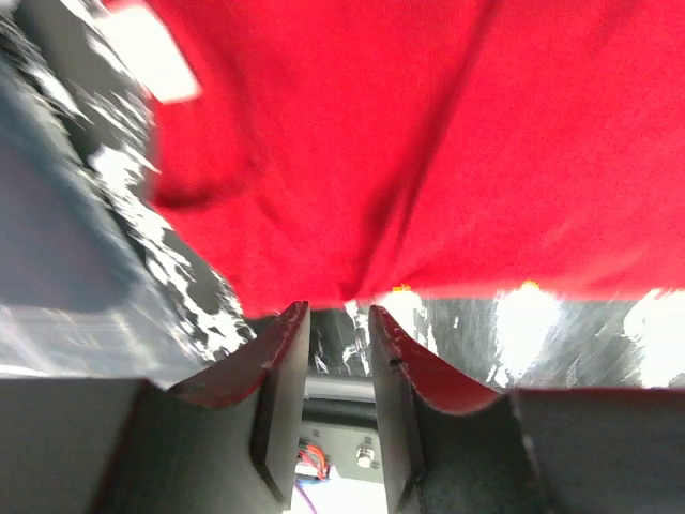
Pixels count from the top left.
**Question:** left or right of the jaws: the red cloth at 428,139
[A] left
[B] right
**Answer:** B

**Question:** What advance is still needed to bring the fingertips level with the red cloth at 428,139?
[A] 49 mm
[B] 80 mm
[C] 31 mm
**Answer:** A

